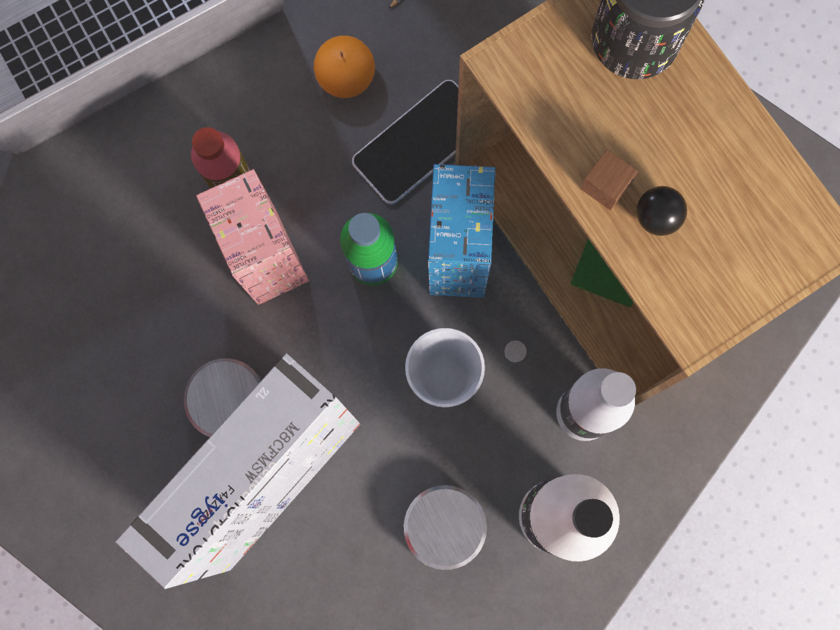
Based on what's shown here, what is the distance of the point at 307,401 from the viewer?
916 millimetres

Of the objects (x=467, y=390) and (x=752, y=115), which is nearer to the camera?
(x=752, y=115)

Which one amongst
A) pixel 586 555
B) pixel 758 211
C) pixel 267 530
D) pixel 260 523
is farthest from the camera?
pixel 267 530

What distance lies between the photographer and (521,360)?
1.204 m

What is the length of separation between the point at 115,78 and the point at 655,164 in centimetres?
55.5

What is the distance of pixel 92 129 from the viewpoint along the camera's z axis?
125.9cm

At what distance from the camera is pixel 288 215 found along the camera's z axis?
4.060ft

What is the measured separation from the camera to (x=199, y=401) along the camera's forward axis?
1169 mm

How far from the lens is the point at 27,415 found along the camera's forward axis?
47.43 inches

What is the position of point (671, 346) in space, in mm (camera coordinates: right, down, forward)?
(201, 25, 898)

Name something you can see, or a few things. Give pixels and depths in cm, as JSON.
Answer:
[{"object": "can", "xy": [445, 527], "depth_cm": 114.2}, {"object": "box", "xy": [252, 237], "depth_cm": 107.2}]

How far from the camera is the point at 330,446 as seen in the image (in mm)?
1119

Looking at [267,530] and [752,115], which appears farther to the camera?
[267,530]

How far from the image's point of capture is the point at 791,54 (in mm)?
2105

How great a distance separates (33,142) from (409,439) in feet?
1.723

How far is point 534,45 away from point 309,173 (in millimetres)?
379

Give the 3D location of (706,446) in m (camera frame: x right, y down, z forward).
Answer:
(0.303, 0.139, 1.186)

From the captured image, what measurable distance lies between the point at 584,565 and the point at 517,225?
0.368 m
